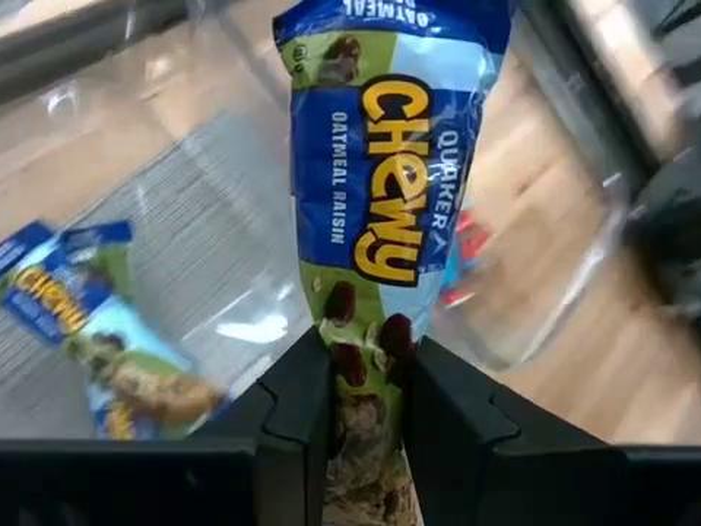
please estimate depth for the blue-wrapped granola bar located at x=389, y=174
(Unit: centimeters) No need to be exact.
The blue-wrapped granola bar located at x=389, y=174 appears at a camera distance of 7 centimeters.
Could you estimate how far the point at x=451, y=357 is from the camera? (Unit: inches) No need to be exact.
Looking through the camera, the point at x=451, y=357 is about 3 inches away.
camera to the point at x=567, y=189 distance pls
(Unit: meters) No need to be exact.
The point at x=567, y=189 has a depth from the camera of 0.43 meters.
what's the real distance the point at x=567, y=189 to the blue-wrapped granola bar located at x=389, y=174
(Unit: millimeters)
The straight-line distance between the point at x=567, y=189 and the blue-wrapped granola bar located at x=389, y=174 is 400 millimeters.
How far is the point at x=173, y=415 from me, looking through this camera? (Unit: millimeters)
The point at x=173, y=415 has a depth from the camera of 208 millimeters.
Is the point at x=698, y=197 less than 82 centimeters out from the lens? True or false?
true
